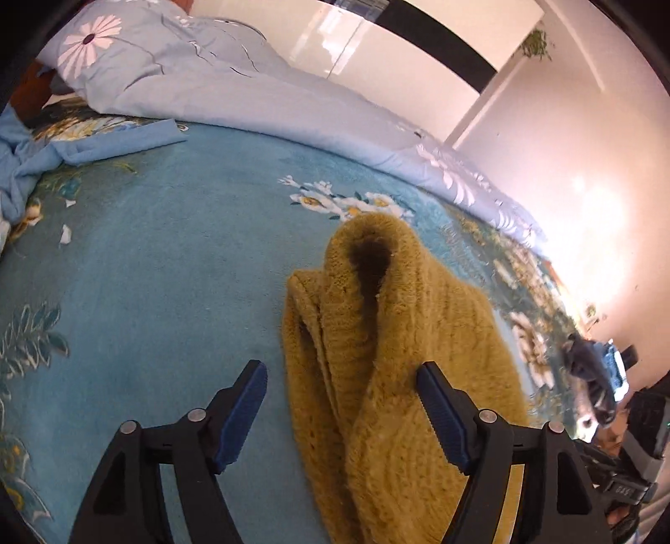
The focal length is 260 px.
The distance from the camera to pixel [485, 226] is 26 inches.
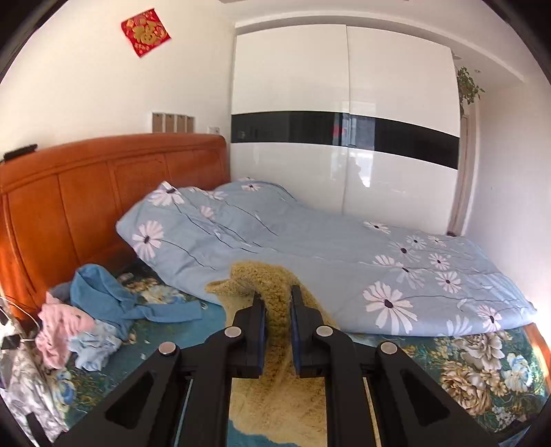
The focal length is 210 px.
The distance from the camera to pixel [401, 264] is 34 inches.
